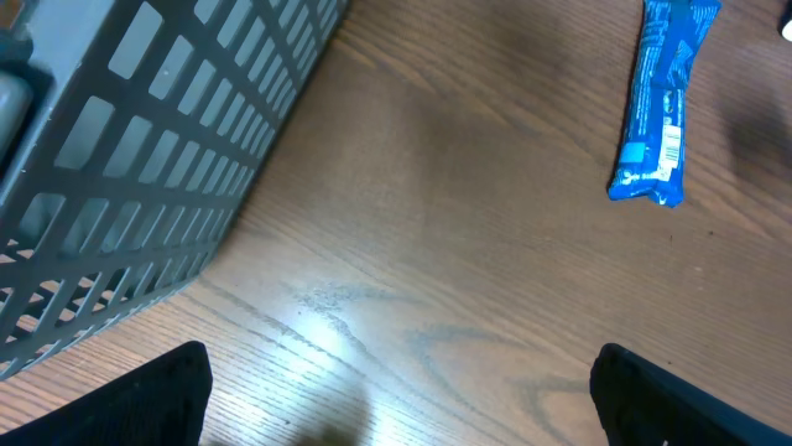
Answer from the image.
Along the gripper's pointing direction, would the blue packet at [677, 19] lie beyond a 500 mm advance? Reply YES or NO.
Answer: NO.
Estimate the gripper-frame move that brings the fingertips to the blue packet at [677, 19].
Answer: Go 9.8 in right, 3.2 in up and 13.0 in forward.
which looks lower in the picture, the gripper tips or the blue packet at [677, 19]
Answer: In the picture, the gripper tips appear lower than the blue packet at [677, 19].
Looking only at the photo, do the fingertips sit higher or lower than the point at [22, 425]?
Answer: In the photo, the fingertips appear higher than the point at [22, 425].
